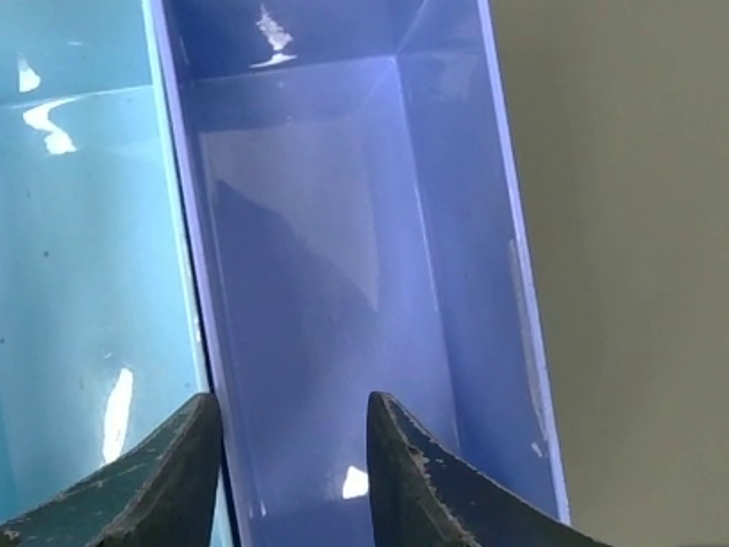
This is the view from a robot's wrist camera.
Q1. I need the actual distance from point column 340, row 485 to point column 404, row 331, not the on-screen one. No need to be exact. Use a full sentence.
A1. The actual distance between point column 340, row 485 and point column 404, row 331 is close to 53 mm.

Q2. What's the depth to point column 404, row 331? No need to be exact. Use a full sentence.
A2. Point column 404, row 331 sits 230 mm from the camera.

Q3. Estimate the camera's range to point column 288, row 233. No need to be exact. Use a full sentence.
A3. Looking through the camera, point column 288, row 233 is about 225 mm away.

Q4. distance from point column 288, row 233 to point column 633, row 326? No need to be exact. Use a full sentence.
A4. The segment joining point column 288, row 233 and point column 633, row 326 has a length of 116 mm.

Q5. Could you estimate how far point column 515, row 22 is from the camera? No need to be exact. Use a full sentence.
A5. The range from the camera to point column 515, row 22 is 233 mm.

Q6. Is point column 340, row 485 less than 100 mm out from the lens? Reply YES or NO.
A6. NO

